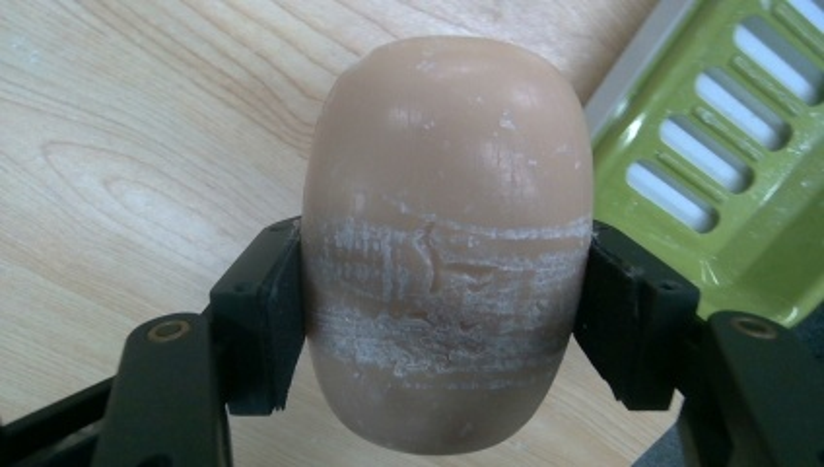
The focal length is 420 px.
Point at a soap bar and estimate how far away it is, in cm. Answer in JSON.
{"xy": [447, 226], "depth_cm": 6.7}
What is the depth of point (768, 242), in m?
0.15
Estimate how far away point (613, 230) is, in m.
0.09
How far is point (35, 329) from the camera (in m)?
0.16
